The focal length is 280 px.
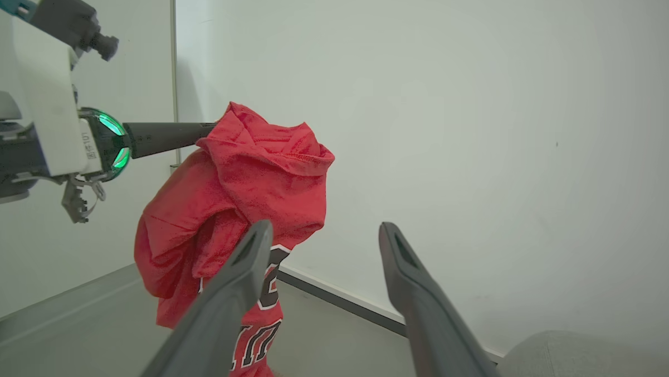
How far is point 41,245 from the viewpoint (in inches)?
20.81

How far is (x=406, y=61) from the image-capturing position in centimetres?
65.3

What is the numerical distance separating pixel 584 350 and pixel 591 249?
0.265 m

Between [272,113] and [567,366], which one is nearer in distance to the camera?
[567,366]

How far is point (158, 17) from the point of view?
0.681 meters

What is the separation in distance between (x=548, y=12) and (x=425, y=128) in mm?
298

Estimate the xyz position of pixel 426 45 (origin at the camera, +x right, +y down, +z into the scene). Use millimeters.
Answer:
(204, -316, 627)

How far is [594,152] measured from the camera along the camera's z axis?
1.681ft

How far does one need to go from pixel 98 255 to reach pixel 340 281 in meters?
0.656

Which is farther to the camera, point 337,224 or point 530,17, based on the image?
point 337,224

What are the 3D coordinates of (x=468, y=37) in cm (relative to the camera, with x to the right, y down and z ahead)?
(27.8, -31.4, 58.6)

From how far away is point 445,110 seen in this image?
2.069ft

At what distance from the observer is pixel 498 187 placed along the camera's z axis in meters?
0.601

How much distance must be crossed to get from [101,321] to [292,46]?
0.864 metres

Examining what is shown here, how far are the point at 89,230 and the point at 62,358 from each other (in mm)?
277

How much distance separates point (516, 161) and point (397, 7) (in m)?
0.431

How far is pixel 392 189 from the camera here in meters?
0.719

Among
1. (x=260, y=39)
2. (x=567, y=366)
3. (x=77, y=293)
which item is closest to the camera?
(x=567, y=366)

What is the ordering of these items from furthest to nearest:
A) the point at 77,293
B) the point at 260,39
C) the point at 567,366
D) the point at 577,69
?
1. the point at 260,39
2. the point at 77,293
3. the point at 577,69
4. the point at 567,366

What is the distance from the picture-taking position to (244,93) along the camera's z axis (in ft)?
2.972

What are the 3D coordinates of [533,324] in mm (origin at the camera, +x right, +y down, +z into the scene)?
(470, 319, 607)

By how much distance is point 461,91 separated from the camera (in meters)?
0.609
